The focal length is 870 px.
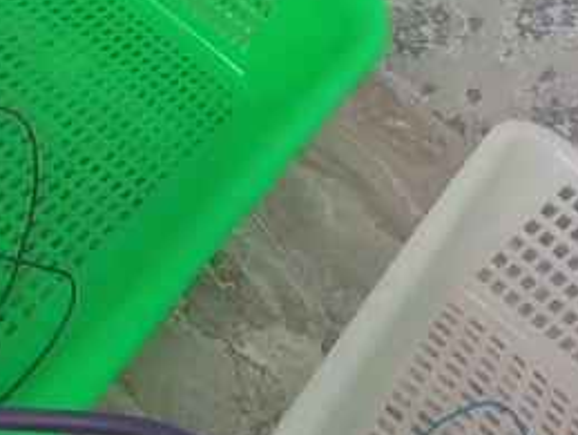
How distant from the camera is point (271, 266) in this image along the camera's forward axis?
46.0cm

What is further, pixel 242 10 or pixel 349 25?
pixel 242 10

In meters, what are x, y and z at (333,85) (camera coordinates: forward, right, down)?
(0.406, 0.021, -0.061)

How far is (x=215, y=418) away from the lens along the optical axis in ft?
1.304

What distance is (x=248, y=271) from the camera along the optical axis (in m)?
0.452

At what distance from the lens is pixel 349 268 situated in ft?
1.580

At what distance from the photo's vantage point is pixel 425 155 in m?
0.567

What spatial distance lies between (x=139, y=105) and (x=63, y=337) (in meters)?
0.146

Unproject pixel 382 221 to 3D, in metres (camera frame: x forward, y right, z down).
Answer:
(0.513, 0.056, 0.003)

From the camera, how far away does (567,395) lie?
48.6 centimetres

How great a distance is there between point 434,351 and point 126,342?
0.221 m

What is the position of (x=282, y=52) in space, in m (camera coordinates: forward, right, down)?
(0.499, -0.003, -0.094)

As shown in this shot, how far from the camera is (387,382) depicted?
44.0cm

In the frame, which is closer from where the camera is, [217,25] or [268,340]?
[268,340]

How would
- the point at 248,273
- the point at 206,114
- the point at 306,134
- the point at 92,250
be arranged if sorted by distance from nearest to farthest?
the point at 306,134 < the point at 92,250 < the point at 248,273 < the point at 206,114

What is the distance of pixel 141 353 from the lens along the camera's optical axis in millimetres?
400

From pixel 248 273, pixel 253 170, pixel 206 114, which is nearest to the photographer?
pixel 253 170

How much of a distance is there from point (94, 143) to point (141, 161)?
0.025 m

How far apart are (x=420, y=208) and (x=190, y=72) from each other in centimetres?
16.0

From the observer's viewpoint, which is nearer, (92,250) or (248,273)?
(92,250)

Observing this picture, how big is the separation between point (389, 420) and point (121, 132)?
7.87 inches

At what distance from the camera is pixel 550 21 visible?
0.545m

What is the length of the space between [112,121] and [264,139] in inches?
4.80
